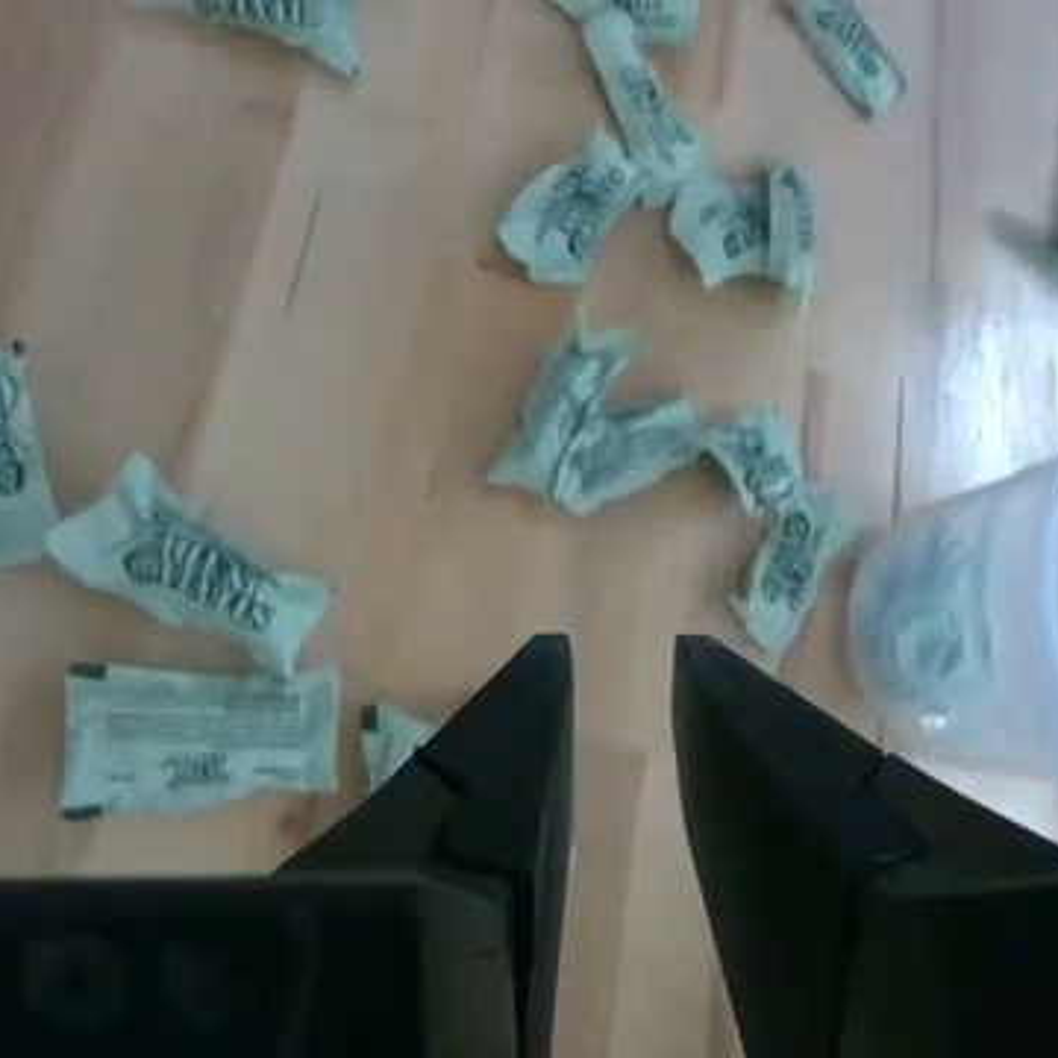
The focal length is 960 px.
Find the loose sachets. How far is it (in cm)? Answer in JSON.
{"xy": [192, 568], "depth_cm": 20.7}
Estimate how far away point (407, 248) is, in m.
0.257
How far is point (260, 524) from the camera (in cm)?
22.6
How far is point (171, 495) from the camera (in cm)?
20.9
